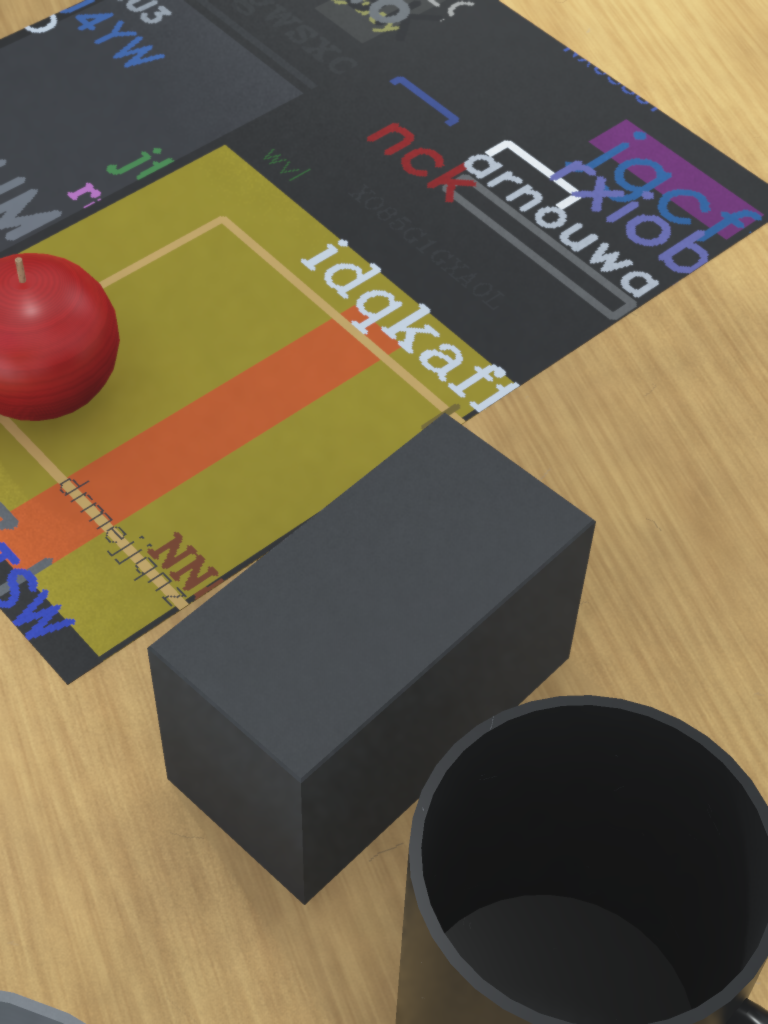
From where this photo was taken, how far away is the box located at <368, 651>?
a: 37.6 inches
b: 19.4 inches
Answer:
b
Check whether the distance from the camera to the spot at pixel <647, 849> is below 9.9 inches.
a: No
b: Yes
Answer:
a
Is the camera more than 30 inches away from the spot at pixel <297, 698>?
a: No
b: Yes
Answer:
a
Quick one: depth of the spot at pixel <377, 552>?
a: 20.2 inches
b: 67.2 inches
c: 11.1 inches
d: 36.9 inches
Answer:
a
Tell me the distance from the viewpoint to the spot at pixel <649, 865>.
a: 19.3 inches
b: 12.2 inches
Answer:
a
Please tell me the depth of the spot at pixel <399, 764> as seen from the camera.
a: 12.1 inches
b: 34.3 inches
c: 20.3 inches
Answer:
c
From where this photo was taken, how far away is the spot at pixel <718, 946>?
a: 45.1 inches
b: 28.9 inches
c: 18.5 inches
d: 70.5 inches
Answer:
c
